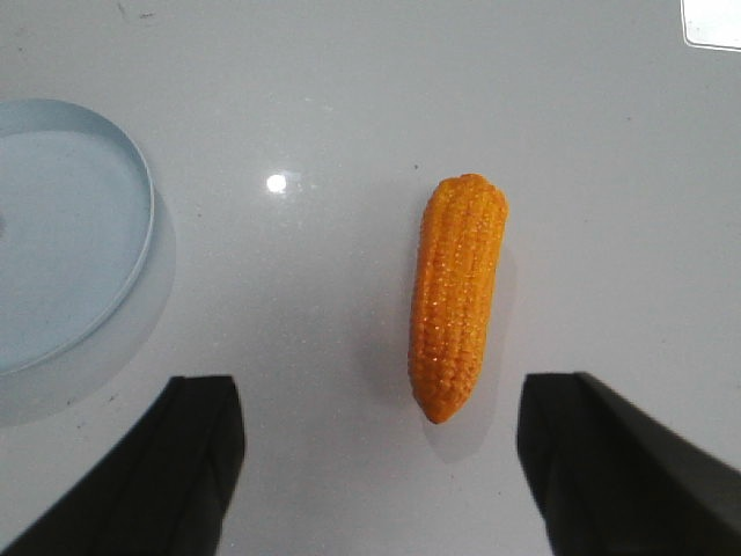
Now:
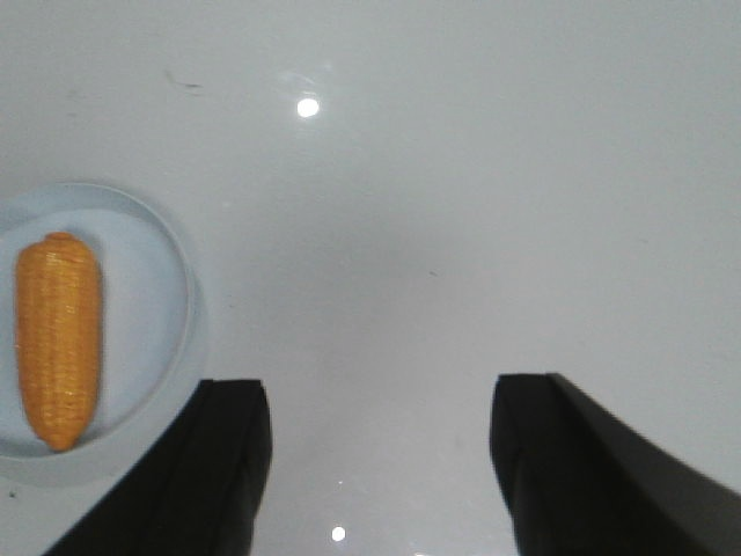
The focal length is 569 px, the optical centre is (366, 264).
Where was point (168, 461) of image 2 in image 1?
on the gripper
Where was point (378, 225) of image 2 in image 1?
[347, 123]
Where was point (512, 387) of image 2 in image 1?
on the gripper
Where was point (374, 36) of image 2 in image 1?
out of view
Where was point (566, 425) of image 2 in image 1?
on the gripper
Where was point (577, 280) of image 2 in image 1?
[560, 156]
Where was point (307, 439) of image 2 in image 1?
[288, 337]
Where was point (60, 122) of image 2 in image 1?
[9, 57]
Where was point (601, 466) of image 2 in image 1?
on the gripper
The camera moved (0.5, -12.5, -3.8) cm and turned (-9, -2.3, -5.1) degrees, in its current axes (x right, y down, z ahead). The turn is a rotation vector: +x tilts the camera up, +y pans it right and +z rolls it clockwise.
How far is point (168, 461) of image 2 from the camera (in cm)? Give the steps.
Same point in image 1: it moves with the camera, so can't triangulate
Estimated depth ≈ 8.6 cm
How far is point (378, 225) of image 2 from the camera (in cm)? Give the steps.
Same point in image 1: (347, 123)
Lens distortion: small
With the camera's turn undone = (347, 123) rotated by (9, 2.3, 5.1) degrees = (387, 23)
Shift in y = 23 - 225 = -202 px
Pixels from centre = 23 - 264 = -241 px
Depth = (focal length · move down - pixels from centre · move ahead) / shift = (569 · (-12.5) - (-241) · (-3.8)) / (-202) = (-7112.5 - 915.8) / (-202) = -8028.3 / (-202) = 39.7 cm
